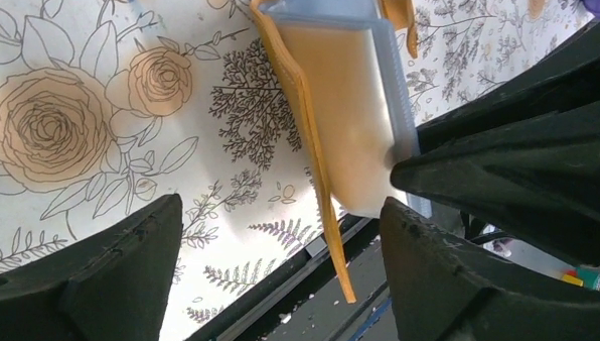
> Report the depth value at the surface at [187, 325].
It's roughly 19.8 centimetres from the lens.
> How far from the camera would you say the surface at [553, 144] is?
It's 13.2 centimetres away.
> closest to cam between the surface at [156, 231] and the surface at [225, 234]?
The surface at [156, 231], it seems.
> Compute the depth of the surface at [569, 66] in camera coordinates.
Around 14.5 centimetres.
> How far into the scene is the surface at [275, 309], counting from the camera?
Roughly 24.3 centimetres from the viewpoint.
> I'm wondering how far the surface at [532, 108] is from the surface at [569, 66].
About 1.8 centimetres apart.
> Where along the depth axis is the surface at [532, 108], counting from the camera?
Close to 15.6 centimetres.
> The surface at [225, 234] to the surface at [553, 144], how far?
13.5 centimetres
